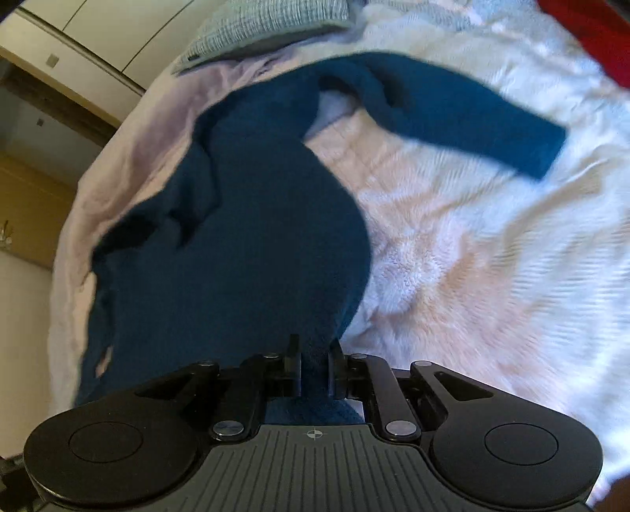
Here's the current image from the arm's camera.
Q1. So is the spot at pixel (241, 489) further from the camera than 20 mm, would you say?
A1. yes

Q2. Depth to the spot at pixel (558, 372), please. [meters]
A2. 0.144 m

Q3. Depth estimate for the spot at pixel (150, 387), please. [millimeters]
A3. 72 mm

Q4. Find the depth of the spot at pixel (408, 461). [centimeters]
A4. 4.8 cm

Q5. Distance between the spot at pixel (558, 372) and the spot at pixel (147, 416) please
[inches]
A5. 8.9 in

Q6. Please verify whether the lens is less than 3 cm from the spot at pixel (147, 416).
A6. no

